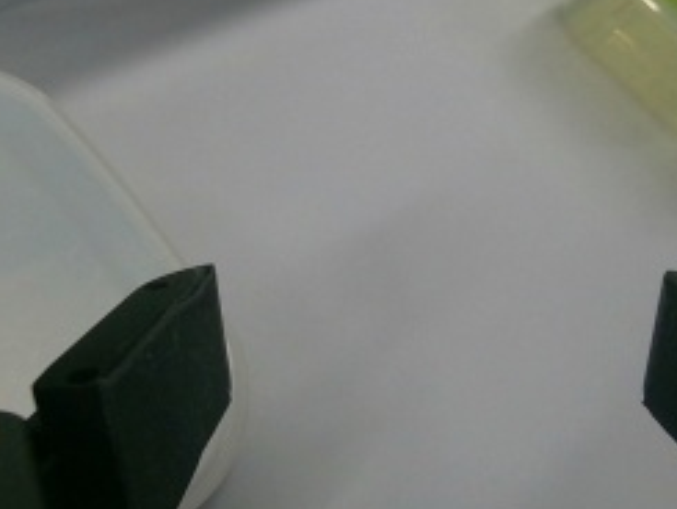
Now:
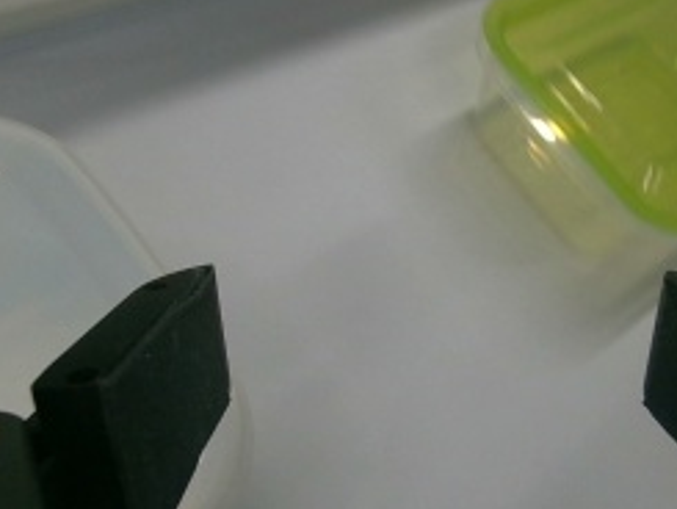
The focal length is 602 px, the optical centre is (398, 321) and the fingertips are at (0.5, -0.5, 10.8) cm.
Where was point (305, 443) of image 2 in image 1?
[315, 399]
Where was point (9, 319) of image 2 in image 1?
[7, 285]
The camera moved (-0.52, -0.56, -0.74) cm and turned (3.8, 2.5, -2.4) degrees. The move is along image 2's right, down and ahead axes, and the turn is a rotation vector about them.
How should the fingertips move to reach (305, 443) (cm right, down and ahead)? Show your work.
In image 1: (315, 399)
Lens distortion: small
Without the rotation = (315, 399) rotated by (-3.8, -2.5, 2.4) degrees = (283, 437)
Shift in x = 283 - 305 = -22 px
Pixels from centre = 283 - 398 = -115 px
Depth = (focal length · move right - pixels from centre · move ahead) / shift = (602 · (-0.52) - (-115) · (-0.74)) / (-22) = (-313.04 - 85.1) / (-22) = -398.14 / (-22) = 18.1 cm
Right of the camera = (x - centre x) · depth / focal length = (305 - 398) · 18.1 / 602 = -2.8 cm
Down from the camera = (y - centre y) · depth / focal length = (443 - 321) · 18.1 / 602 = 3.7 cm
Offset = (right, down, depth) - fingertips = (-2.8, 3.7, 18.1) - (0.5, -0.5, 10.8) = (-3.3, 4.2, 7.3) cm
Between the fingers? no
